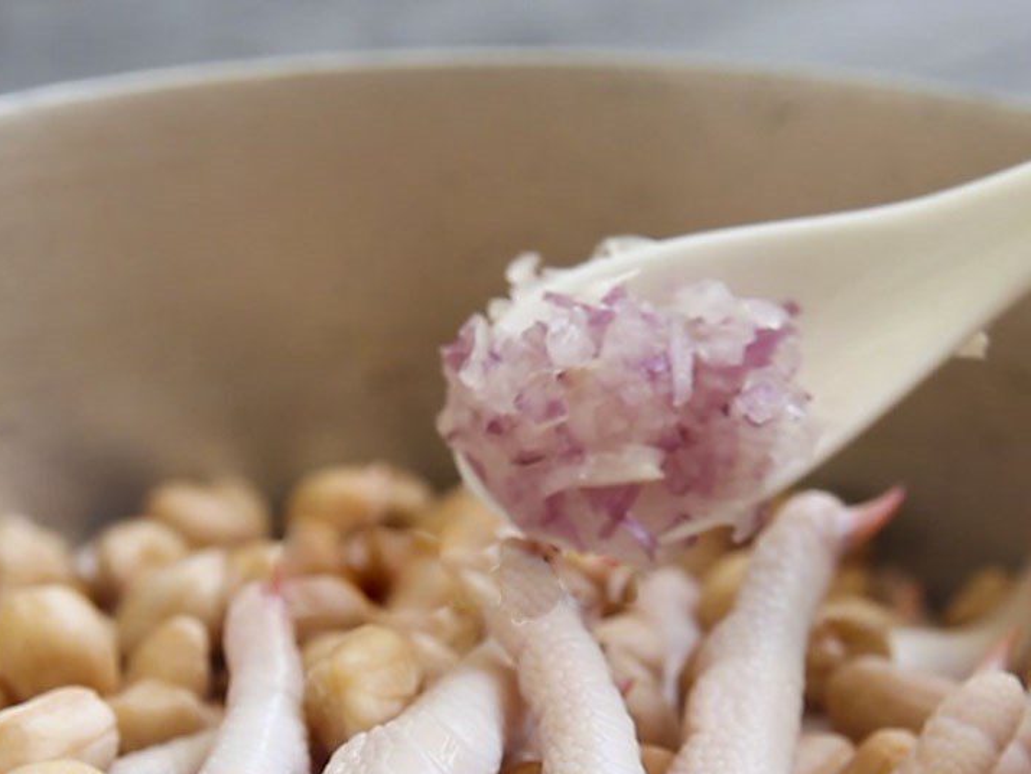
- am i right that point (956, 760) is further from camera than point (958, 589)
(yes/no)
- No.
- am i right that the chopped purple onion is further from camera than point (162, 266)
(yes/no)
- No.
- am i right that the peeled peanut @ (36, 738) is further from camera than point (57, 176)
(yes/no)
- No.
